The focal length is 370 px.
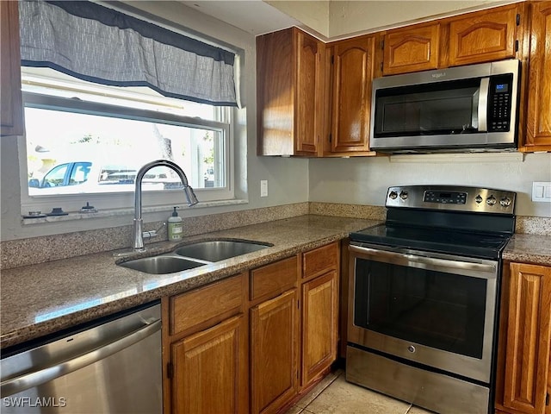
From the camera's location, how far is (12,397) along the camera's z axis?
0.87 meters

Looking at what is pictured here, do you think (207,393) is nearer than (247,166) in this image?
Yes

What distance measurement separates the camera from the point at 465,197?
2295 millimetres

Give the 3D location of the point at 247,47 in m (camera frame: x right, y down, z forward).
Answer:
(-0.18, -1.01, 2.37)

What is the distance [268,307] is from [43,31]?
1434 mm

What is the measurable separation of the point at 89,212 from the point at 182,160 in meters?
0.67

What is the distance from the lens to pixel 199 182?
2.27 metres

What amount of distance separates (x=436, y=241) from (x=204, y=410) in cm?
135

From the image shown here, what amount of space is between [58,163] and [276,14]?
1369 millimetres

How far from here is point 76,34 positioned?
1.55 metres

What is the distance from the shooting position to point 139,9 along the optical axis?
1784 mm

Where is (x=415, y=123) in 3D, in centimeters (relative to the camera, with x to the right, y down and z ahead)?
(81, -48, 218)

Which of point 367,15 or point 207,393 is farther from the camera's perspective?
point 367,15

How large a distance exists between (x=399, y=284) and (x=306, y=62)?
146 centimetres

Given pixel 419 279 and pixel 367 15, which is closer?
pixel 419 279

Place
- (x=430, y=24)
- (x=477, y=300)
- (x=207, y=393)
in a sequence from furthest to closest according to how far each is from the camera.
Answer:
(x=430, y=24)
(x=477, y=300)
(x=207, y=393)

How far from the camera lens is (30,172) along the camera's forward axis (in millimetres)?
1526

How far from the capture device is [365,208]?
109 inches

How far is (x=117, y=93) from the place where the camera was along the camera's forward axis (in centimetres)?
182

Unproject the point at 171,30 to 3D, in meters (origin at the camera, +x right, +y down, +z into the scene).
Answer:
(-0.54, -0.92, 1.96)

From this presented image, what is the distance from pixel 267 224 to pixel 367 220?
760 mm

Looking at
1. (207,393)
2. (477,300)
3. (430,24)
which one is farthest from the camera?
(430,24)

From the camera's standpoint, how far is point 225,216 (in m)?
2.27
